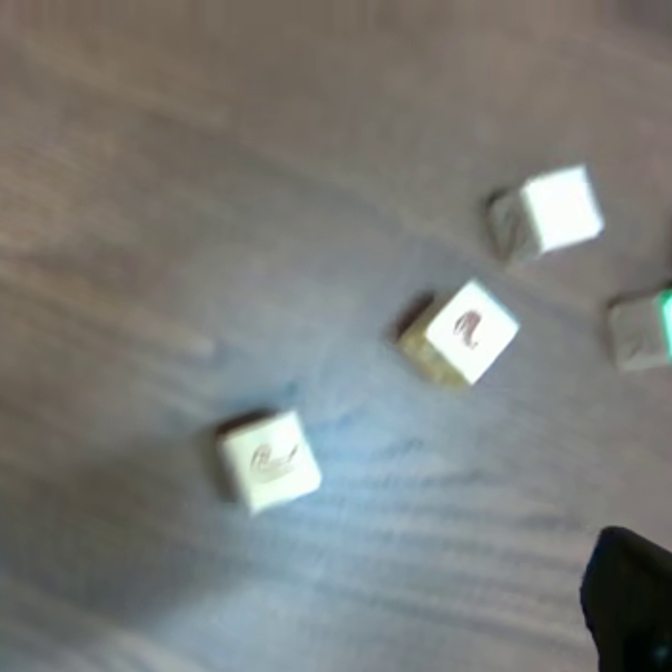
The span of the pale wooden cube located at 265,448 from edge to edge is 3.2 cm.
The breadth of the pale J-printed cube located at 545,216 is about 3.2 cm.
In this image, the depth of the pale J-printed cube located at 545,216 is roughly 26.7 cm.
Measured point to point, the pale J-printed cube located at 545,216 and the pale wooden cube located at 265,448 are 15.8 cm apart.
